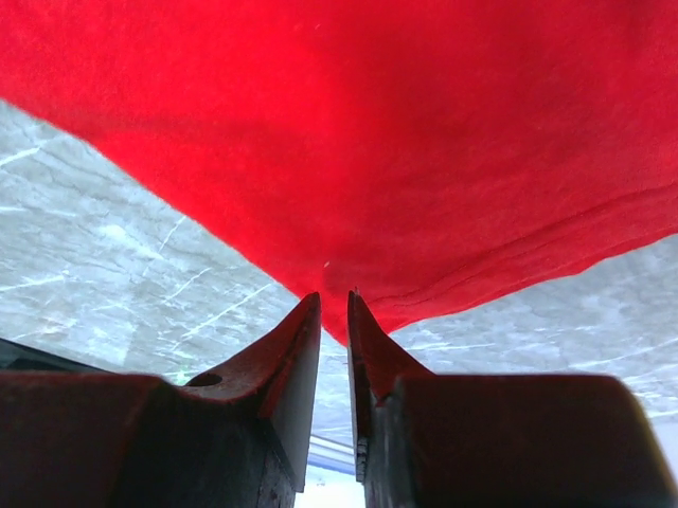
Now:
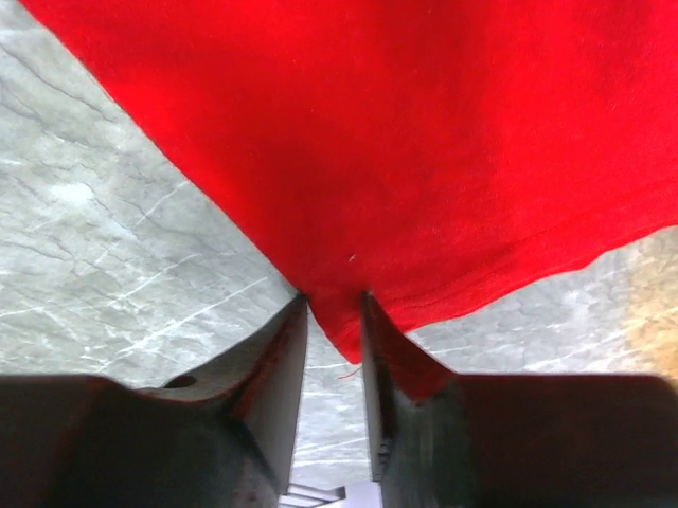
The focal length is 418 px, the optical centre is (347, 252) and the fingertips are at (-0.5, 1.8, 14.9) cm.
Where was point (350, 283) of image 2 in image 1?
[339, 286]
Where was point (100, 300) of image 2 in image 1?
[155, 299]
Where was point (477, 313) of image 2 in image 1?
[481, 314]
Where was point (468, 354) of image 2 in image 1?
[494, 350]
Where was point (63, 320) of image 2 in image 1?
[136, 312]
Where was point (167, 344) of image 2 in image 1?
[214, 332]
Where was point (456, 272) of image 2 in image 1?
[433, 276]
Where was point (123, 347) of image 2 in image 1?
[184, 333]
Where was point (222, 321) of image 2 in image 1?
[249, 316]
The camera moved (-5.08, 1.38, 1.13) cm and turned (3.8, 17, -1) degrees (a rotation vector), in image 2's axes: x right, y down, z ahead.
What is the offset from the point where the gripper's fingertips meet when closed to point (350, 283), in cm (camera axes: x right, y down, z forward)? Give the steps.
In image 1: (339, 286)
Lens distortion: small
Without the rotation = (339, 286) rotated by (-3.8, -17, 1) degrees = (209, 316)
Disparity in x = 209 − 350 = -141 px
Pixels from centre = 209 − 347 = -138 px
Depth = (focal length × move right − pixels from centre × move ahead) ÷ disparity = (418 × (-5.08) − (-138) × 1.13) ÷ (-141) = (-2123.44 − (-155.94)) ÷ (-141) = -1967.5 ÷ (-141) = 14.0 cm
Right of the camera = (x − centre x) × depth ÷ focal length = (350 − 347) × 14.0 ÷ 418 = 0.1 cm
Down from the camera = (y − centre y) × depth ÷ focal length = (283 − 252) × 14.0 ÷ 418 = 1.0 cm
From the fingertips = (right, down, depth) − fingertips = (0.1, 1.0, 14.0) − (-0.5, 1.8, 14.9) = (0.6, -0.8, -0.9) cm
Between the fingers? maybe
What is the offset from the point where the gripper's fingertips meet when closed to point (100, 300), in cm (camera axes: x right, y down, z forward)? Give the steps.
In image 1: (155, 299)
Lens distortion: small
Without the rotation = (155, 299) rotated by (-3.8, -17, 1) degrees = (-30, 336)
Disparity in x = -30 − 100 = -130 px
Pixels from centre = -30 − 347 = -377 px
Depth = (focal length × move right − pixels from centre × move ahead) ÷ disparity = (418 × (-5.08) − (-377) × 1.13) ÷ (-130) = (-2123.44 − (-426.01)) ÷ (-130) = -1697.43 ÷ (-130) = 13.1 cm
Right of the camera = (x − centre x) × depth ÷ focal length = (100 − 347) × 13.1 ÷ 418 = -7.7 cm
Down from the camera = (y − centre y) × depth ÷ focal length = (300 − 252) × 13.1 ÷ 418 = 1.5 cm
From the fingertips = (right, down, depth) − fingertips = (-7.7, 1.5, 13.1) − (-0.5, 1.8, 14.9) = (-7.2, -0.3, -1.8) cm
Between the fingers? no
